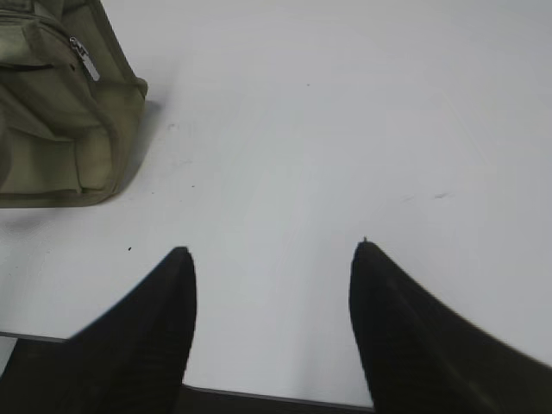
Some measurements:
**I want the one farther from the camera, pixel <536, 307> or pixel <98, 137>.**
Farther: pixel <98, 137>

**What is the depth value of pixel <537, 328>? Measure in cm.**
The camera is 31.7 cm from pixel <537, 328>.

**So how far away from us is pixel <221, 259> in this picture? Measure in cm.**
36.8 cm.

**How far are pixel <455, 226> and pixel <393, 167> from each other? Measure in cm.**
I'd say 8.0 cm.

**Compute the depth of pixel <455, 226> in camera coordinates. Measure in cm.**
That's 36.9 cm.

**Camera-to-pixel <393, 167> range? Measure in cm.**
Somewhere near 41.1 cm.

